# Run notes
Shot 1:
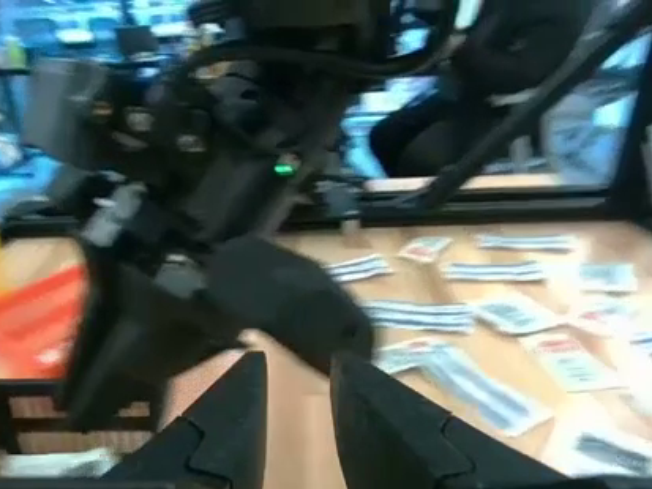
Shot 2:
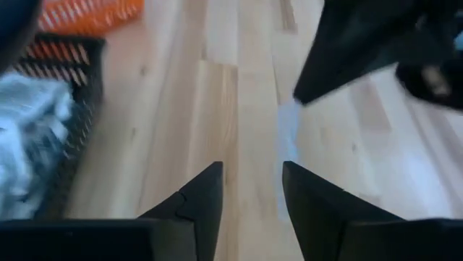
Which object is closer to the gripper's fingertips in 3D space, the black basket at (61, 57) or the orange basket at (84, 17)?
The black basket
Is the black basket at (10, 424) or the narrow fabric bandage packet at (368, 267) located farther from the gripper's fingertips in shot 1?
The narrow fabric bandage packet
